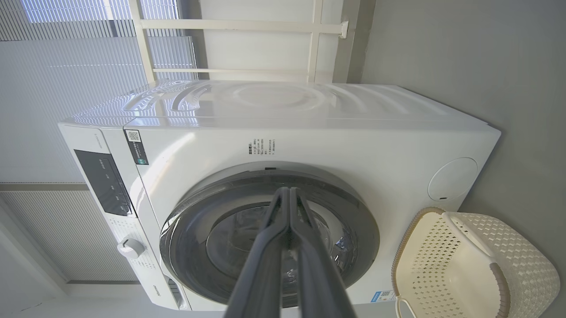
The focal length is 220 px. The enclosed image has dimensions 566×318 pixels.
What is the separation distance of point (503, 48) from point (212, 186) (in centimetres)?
59.0

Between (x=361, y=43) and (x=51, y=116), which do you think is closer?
(x=361, y=43)

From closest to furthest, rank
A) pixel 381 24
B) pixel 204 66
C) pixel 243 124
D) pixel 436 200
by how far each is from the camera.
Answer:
pixel 243 124 < pixel 436 200 < pixel 381 24 < pixel 204 66

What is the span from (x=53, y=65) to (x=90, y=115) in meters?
1.116

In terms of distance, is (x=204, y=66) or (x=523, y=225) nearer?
(x=523, y=225)

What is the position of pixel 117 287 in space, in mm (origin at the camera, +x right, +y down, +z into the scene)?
(-1391, 1082, 1746)

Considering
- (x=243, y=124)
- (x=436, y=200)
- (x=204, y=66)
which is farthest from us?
(x=204, y=66)

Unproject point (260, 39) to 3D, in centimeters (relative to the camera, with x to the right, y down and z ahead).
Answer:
(-10.8, -56.9, 102.2)

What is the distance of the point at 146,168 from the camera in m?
0.373

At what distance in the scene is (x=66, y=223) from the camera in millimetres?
1439

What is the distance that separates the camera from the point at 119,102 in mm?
429

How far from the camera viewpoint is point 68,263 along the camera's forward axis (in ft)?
5.375

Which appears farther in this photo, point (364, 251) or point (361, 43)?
point (361, 43)

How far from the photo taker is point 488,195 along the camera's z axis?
1.397 feet

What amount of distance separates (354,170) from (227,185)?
22.7cm

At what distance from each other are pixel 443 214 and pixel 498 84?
280 millimetres

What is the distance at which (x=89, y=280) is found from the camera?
174.8cm

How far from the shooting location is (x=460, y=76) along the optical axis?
0.482 meters

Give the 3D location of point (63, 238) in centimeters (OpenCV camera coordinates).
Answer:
(-161.7, 58.2, 150.3)

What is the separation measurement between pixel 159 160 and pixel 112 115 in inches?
4.71

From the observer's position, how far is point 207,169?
1.255 ft

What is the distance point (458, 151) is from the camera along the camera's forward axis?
1.275 feet

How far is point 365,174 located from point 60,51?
1483 millimetres
